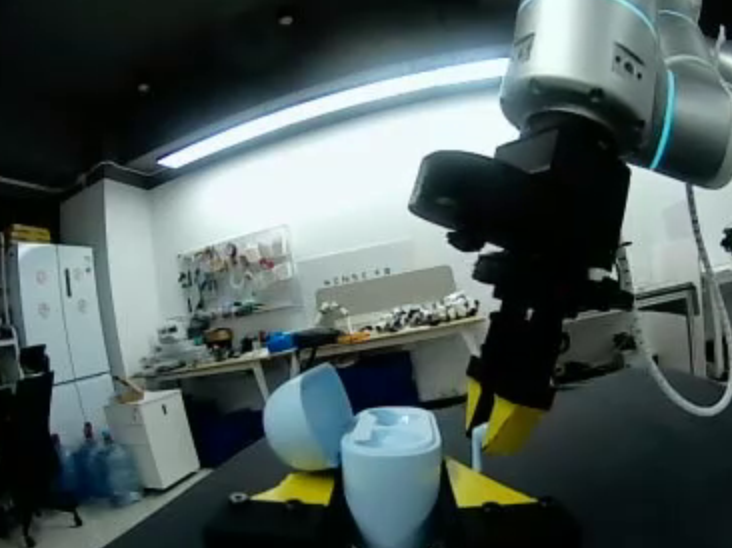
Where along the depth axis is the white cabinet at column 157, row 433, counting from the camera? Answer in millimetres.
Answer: ~2272 mm
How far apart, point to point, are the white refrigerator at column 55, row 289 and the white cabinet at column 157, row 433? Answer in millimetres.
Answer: ~1466 mm
